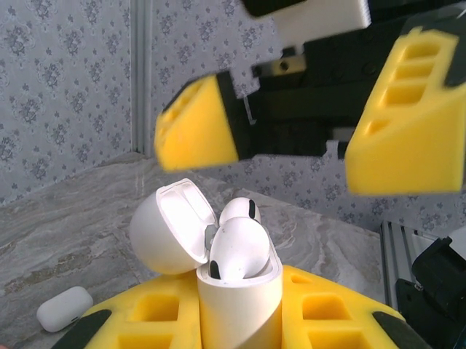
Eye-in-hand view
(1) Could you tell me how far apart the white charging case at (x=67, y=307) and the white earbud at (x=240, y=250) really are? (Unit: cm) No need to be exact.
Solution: 39 cm
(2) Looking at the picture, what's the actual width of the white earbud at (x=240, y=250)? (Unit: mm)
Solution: 15 mm
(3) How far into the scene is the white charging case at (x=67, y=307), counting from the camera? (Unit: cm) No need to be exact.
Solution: 36 cm
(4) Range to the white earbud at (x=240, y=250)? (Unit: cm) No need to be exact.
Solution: 7 cm
